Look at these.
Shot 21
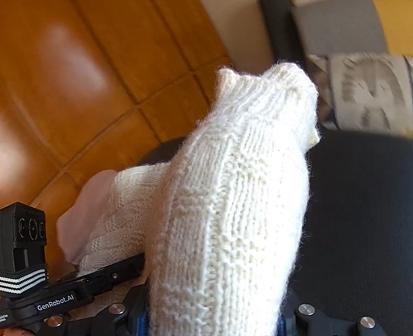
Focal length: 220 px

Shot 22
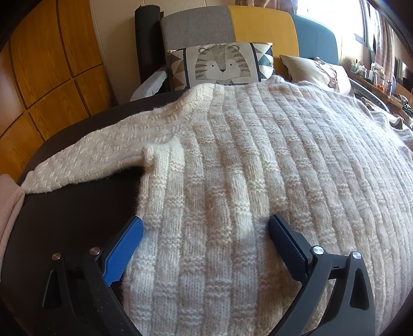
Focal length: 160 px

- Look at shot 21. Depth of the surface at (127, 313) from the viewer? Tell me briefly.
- In camera coordinates, the surface at (127, 313) has a depth of 6.6 centimeters.
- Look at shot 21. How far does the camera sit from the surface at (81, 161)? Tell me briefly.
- The surface at (81, 161) lies at roughly 68.9 centimeters from the camera.
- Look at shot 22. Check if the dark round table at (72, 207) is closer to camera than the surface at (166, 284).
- No.
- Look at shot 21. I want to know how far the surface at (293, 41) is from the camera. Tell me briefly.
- The distance from the camera to the surface at (293, 41) is 76.3 centimeters.
